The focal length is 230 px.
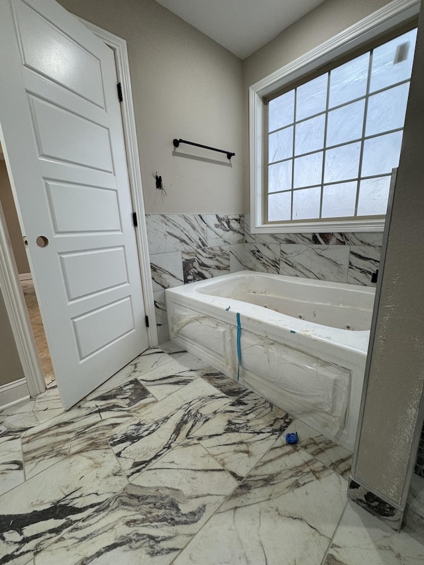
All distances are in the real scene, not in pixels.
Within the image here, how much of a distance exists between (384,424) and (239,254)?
2.02 m

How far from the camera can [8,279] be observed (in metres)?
1.31

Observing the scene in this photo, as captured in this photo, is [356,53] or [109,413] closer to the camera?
[109,413]

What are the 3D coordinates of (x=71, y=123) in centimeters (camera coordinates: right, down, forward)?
(-79, -90, 128)

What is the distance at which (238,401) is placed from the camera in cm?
135

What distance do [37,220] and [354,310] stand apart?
2.08m

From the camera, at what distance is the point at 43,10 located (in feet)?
3.62

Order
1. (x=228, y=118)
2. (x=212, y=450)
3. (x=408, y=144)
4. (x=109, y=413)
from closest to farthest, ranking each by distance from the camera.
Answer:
(x=408, y=144)
(x=212, y=450)
(x=109, y=413)
(x=228, y=118)

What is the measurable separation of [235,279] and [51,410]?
1.70 metres

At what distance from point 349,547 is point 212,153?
2.56 meters

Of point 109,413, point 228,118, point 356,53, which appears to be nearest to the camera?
point 109,413

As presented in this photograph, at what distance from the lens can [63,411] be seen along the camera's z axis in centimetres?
134

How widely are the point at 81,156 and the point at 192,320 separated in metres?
1.27

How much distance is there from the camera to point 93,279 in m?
1.47

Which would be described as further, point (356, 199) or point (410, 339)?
point (356, 199)

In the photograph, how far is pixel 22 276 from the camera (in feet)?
15.4

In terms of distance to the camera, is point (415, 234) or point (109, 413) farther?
point (109, 413)

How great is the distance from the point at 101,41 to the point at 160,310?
6.11 feet

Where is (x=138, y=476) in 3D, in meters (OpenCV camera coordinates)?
(-0.31, 0.82, 0.96)

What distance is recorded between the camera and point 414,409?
2.11 ft

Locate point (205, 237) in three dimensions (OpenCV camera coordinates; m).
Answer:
(-0.07, -0.44, 2.23)

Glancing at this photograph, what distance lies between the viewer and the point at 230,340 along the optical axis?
145cm

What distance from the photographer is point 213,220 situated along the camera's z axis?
2.27 metres
